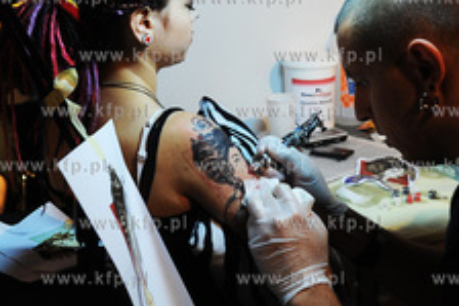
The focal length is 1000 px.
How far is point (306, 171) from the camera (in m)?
1.292
